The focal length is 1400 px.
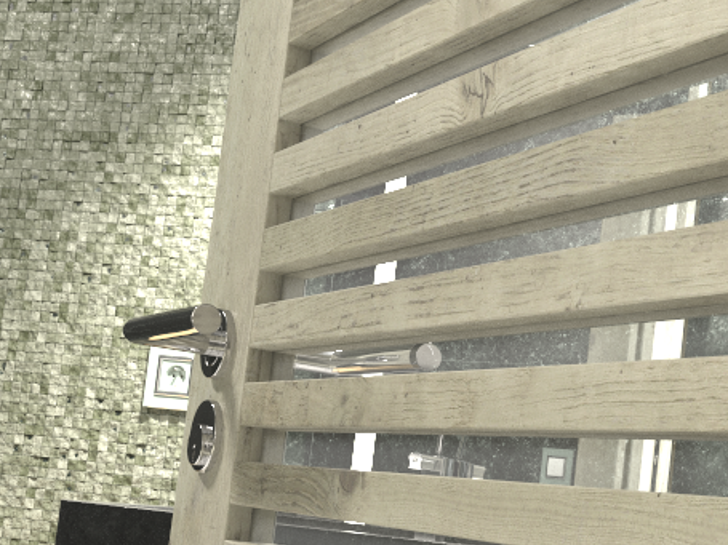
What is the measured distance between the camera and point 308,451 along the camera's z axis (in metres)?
1.10

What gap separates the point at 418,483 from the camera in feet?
2.90

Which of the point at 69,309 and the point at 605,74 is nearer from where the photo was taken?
the point at 605,74

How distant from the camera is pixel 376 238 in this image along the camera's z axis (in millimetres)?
1007

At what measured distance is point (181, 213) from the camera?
2842 mm

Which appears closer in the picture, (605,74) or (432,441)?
(605,74)

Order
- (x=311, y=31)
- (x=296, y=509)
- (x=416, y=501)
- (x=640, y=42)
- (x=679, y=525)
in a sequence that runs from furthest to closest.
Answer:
(x=311, y=31) → (x=296, y=509) → (x=416, y=501) → (x=640, y=42) → (x=679, y=525)

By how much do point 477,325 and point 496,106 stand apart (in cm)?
14

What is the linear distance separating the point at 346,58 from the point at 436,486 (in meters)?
0.40

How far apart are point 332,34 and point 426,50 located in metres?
0.22

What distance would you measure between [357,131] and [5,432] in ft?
6.54

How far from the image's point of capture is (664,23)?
2.38ft

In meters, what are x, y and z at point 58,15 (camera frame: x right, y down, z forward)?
(-0.60, -0.51, 3.03)

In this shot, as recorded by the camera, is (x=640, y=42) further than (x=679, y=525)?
Yes

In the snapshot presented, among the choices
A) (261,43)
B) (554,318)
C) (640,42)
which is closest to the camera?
(640,42)

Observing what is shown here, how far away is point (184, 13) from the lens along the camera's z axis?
2.92 meters

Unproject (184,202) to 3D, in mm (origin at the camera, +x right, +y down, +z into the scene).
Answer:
(-340, -133, 2844)

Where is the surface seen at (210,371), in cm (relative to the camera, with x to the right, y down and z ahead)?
(-13, 9, 126)

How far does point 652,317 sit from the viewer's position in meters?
0.72

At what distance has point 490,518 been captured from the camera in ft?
2.61

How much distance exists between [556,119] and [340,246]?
0.26 m

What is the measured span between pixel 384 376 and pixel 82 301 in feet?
6.59

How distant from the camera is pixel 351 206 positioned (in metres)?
1.06
